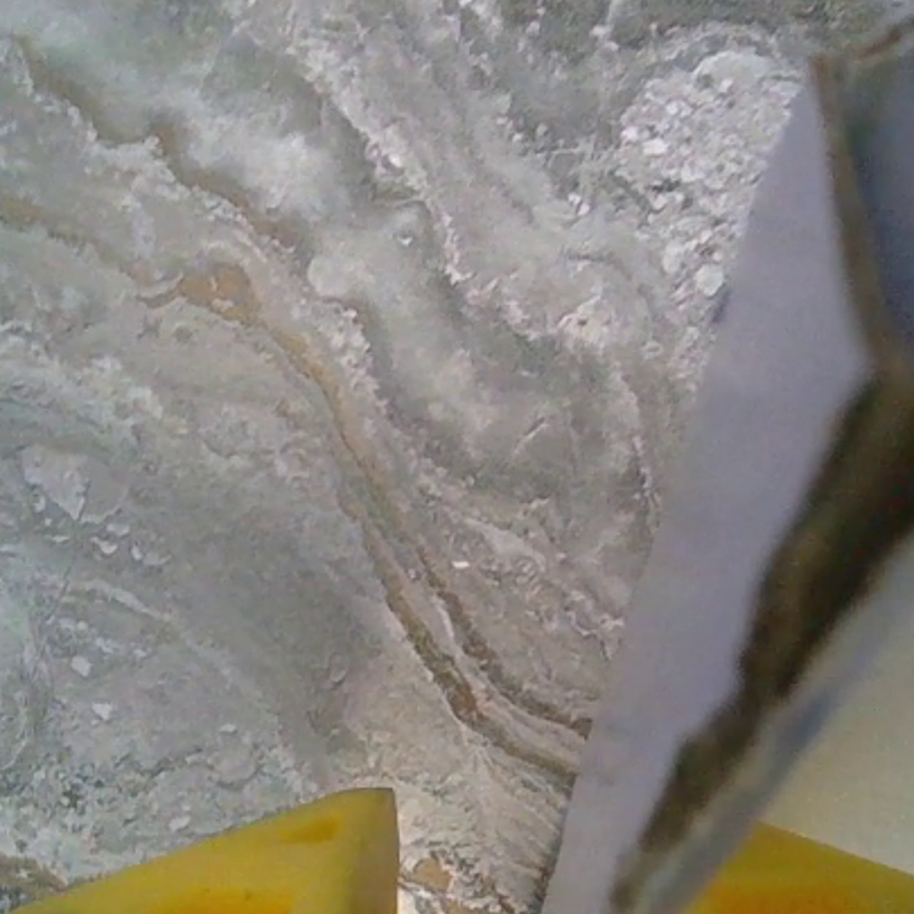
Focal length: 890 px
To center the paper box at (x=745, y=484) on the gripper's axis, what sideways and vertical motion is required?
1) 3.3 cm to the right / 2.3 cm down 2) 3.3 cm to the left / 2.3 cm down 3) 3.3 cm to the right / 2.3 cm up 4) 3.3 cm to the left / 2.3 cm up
3) 3.3 cm to the right / 2.3 cm up
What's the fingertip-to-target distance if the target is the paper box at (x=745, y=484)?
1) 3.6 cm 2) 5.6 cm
2) 5.6 cm
